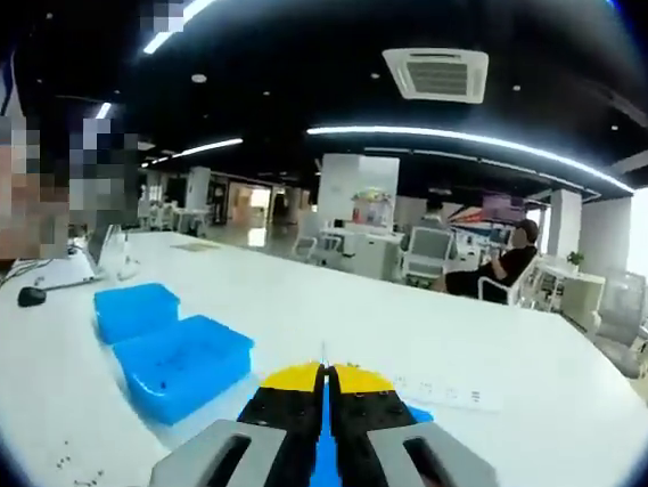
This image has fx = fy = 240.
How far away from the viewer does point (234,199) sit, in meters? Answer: 4.090
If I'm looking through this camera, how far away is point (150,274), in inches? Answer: 23.9
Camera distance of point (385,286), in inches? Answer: 32.3
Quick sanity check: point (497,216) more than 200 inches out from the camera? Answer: Nope
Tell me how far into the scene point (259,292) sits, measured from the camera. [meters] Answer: 0.628
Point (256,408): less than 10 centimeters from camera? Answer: Yep
